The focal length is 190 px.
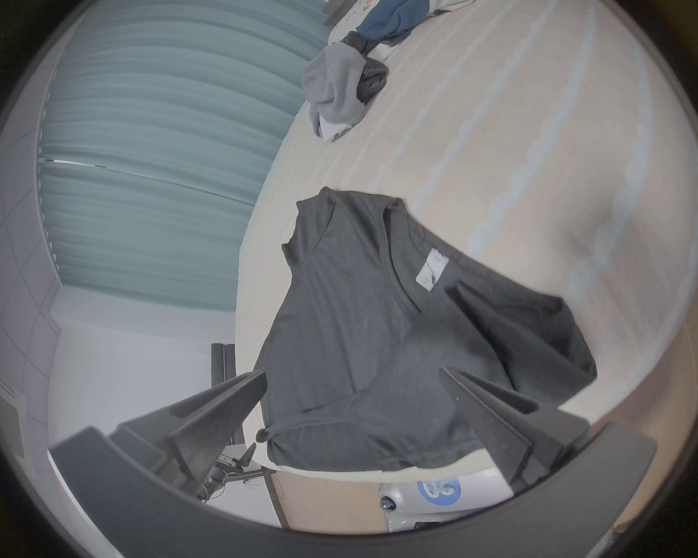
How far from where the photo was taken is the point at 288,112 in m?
1.028

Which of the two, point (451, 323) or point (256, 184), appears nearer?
point (451, 323)

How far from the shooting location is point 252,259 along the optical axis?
88.2 centimetres

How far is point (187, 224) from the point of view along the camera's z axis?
4.266ft

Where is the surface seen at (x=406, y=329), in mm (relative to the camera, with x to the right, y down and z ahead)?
(52, 46, 163)

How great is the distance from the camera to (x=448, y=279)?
0.469 ft

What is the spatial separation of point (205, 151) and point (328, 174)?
137.9 cm

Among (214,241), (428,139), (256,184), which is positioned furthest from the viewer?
(214,241)

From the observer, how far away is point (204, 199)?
123.4 cm

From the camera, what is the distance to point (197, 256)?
61.95 inches

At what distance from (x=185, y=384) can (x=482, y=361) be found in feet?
8.619

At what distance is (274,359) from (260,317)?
21.8cm

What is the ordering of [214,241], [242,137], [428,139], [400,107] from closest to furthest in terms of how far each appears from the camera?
[428,139]
[400,107]
[242,137]
[214,241]

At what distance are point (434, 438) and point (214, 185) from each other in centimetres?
178.2

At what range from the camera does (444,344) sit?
127mm

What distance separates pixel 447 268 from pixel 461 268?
0.042 ft

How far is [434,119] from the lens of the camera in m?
0.168

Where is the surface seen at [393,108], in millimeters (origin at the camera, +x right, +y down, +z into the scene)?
(69, -260, 224)

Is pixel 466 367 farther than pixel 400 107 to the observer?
No

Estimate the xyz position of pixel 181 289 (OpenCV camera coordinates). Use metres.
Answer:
(-1.954, 0.126, 1.746)

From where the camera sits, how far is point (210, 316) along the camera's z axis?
214.4 cm

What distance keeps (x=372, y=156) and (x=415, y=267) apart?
186mm
